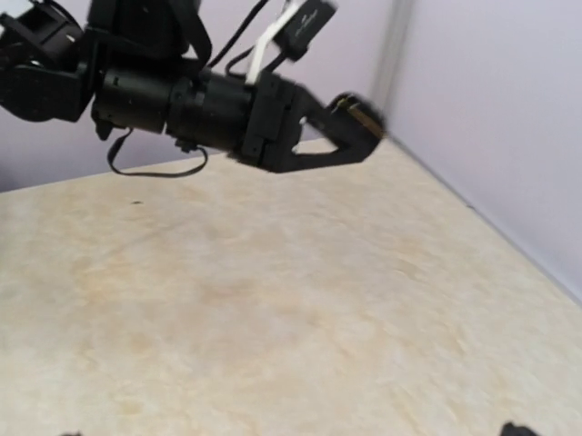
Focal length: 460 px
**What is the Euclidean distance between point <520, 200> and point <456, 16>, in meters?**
0.319 meters

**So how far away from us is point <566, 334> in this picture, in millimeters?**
523 millimeters

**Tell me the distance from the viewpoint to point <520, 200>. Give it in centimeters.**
67.5 centimeters

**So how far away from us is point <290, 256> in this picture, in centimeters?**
57.8 centimeters

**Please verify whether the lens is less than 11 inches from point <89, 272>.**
no

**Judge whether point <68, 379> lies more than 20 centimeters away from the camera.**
yes

